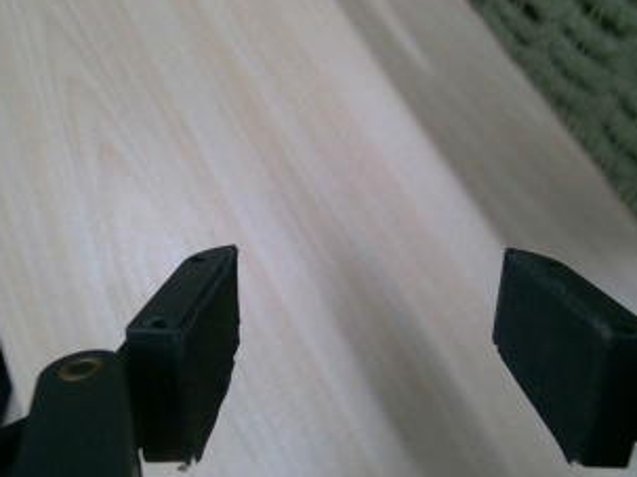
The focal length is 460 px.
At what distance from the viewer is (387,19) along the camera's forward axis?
0.611ft

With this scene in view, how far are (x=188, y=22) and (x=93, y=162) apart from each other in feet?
0.25

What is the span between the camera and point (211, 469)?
5.99 inches

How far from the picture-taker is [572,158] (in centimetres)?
15.7

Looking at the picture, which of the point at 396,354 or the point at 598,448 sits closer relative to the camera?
the point at 598,448

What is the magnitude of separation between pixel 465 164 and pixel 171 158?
0.379ft

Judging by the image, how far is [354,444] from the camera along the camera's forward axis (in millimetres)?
146

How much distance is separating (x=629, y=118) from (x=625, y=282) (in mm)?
51

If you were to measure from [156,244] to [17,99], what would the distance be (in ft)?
0.35

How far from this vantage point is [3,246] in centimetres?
19.1

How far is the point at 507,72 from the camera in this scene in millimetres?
171

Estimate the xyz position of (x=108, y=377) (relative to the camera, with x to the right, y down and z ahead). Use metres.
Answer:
(-0.030, 0.020, 0.065)

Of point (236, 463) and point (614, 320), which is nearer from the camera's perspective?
point (614, 320)

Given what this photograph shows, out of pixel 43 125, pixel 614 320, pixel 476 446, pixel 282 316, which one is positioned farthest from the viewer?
pixel 43 125

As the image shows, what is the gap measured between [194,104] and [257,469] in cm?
14.3

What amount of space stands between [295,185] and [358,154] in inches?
1.05

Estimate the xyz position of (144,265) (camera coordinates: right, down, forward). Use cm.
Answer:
(-6.7, 1.1, 17.7)

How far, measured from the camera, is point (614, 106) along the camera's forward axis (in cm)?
13.4

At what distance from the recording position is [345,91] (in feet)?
0.59

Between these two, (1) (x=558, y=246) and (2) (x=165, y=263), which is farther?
(2) (x=165, y=263)

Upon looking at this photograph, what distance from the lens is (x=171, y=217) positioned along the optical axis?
0.591 ft

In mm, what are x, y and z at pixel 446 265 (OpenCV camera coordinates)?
(44, 9, 156)

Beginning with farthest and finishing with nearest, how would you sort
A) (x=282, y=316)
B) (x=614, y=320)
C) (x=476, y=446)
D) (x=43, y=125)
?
(x=43, y=125) > (x=282, y=316) > (x=476, y=446) > (x=614, y=320)
